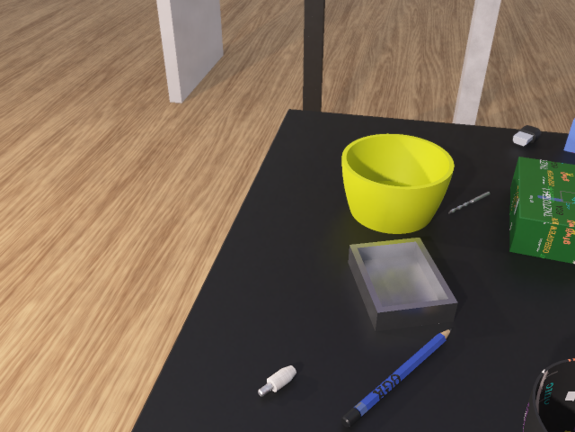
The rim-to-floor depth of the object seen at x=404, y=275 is 0.6 in.
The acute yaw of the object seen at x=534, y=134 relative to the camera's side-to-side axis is 46 degrees.
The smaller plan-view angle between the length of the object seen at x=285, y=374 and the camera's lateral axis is 42 degrees.
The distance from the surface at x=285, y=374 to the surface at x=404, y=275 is 6.0 in.
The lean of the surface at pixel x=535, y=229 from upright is 0 degrees.
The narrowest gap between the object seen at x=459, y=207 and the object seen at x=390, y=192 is 0.6 in.
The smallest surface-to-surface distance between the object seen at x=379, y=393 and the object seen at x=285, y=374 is 1.8 in.
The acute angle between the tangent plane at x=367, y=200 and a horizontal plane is 80 degrees.
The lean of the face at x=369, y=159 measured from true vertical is 10 degrees.
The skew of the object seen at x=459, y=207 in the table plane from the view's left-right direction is 35 degrees.
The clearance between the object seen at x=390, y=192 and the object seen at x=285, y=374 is 7.3 in.
